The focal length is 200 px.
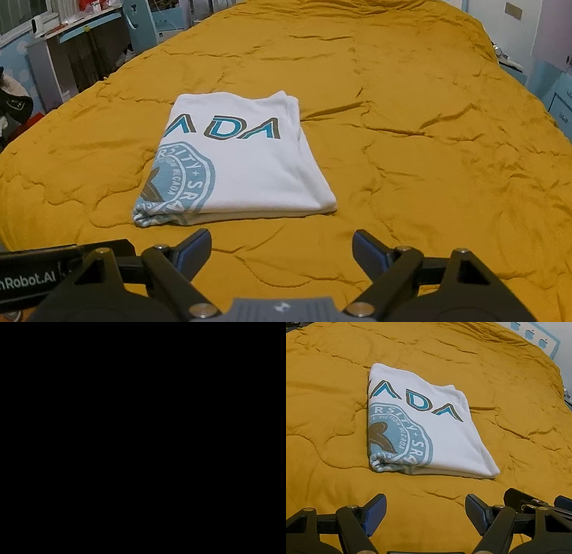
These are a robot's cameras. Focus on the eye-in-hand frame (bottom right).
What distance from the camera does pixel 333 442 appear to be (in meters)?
0.27

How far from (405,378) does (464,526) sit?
1.258 ft

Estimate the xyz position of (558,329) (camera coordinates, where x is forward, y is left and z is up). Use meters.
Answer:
(1.523, -1.339, 1.130)

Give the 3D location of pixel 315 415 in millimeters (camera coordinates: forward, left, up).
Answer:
(294, 188, 39)

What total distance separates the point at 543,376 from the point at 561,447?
3.435ft

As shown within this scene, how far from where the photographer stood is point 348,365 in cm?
47.1

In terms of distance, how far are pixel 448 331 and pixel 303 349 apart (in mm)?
1087

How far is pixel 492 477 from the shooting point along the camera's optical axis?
1.236 feet

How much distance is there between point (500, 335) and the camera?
145.3cm

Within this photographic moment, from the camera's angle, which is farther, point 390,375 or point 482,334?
point 482,334

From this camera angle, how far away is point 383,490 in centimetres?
25.4

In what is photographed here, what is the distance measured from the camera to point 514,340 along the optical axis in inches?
58.58

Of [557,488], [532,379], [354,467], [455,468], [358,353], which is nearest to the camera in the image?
[354,467]

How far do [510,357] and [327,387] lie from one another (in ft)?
4.73

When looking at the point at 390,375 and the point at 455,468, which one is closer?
the point at 455,468

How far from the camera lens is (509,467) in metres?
0.43

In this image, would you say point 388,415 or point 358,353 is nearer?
point 388,415

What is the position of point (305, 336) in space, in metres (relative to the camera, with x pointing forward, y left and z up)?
(0.501, 0.396, 0.339)

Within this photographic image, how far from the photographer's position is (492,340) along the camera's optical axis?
57.37 inches

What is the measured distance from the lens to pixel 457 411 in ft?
1.56

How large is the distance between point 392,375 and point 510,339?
1.45m

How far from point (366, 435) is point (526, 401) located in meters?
0.73

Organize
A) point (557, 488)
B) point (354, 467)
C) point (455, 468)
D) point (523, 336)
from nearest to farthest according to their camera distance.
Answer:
point (354, 467)
point (455, 468)
point (557, 488)
point (523, 336)
